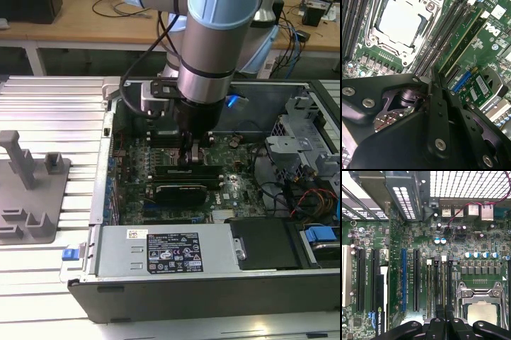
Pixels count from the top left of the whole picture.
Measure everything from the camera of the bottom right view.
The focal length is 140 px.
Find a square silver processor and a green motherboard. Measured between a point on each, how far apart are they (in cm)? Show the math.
Square silver processor: pixel (482, 313), depth: about 20.2 cm
Green motherboard: pixel (411, 242), depth: about 21.2 cm
Gap in the image plane: about 14.9 cm
Depth gap = 21.2 - 20.2 = 1.0 cm
Total distance = sqrt(gap in the image plane^2 + depth gap^2) = sqrt(14.9^2 + 1.0^2) = 14.9 cm
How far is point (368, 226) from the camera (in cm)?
21.1
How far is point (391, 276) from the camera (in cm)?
14.4
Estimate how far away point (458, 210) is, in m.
0.201
